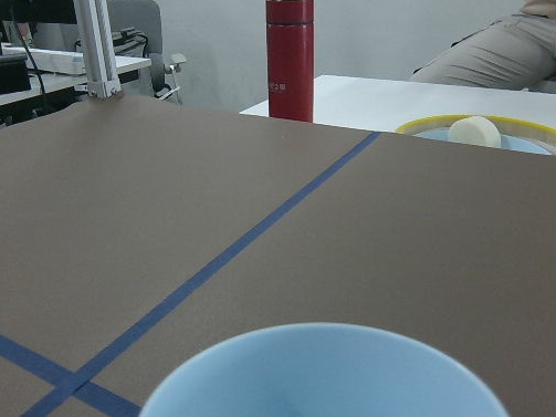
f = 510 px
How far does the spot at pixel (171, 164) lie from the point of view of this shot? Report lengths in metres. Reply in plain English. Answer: Judging by eye, the spot at pixel (171, 164) is 0.489 m from the camera.
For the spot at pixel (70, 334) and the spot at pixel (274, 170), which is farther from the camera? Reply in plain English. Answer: Of the spot at pixel (70, 334) and the spot at pixel (274, 170), the one farther from the camera is the spot at pixel (274, 170).
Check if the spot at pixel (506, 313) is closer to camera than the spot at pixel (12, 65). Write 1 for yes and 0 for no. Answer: 1
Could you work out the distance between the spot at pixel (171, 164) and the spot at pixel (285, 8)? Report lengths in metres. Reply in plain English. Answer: The distance from the spot at pixel (171, 164) to the spot at pixel (285, 8) is 0.279 m.
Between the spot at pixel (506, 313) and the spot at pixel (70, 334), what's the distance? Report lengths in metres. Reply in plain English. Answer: The segment joining the spot at pixel (506, 313) and the spot at pixel (70, 334) has a length of 0.232 m.
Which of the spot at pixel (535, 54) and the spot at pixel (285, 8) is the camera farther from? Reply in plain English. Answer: Ranking the spot at pixel (535, 54) and the spot at pixel (285, 8) by depth, the farther comes out as the spot at pixel (535, 54).
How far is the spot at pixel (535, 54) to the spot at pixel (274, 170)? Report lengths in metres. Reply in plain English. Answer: Measured in 3D, the distance from the spot at pixel (535, 54) to the spot at pixel (274, 170) is 1.124 m.
